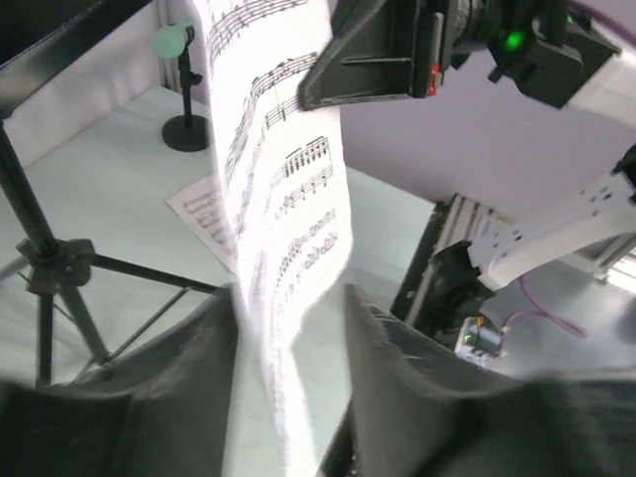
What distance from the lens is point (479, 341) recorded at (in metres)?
0.684

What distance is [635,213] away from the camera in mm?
475

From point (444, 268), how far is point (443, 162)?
32.6cm

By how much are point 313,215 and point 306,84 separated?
3.11 inches

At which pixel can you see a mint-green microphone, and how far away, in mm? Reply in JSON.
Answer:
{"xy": [168, 42], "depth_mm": 650}

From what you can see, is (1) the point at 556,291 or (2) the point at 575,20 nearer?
(2) the point at 575,20

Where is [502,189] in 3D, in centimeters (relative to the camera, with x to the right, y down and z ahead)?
(36.2, -9.7, 86.1)

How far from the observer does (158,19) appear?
35.86 inches

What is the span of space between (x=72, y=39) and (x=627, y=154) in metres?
0.543

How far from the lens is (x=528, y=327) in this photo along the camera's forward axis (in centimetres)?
72.8

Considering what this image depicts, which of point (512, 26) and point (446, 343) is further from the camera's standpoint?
point (446, 343)

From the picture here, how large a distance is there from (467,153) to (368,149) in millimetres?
204

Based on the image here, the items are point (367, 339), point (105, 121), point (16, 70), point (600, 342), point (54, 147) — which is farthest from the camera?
point (105, 121)

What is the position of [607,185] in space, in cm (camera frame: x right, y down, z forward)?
(33.0, -6.1, 50.3)

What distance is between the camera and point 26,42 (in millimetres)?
199

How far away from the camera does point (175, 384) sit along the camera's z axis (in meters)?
0.064

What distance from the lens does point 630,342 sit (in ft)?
2.441

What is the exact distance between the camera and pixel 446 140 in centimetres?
84.2
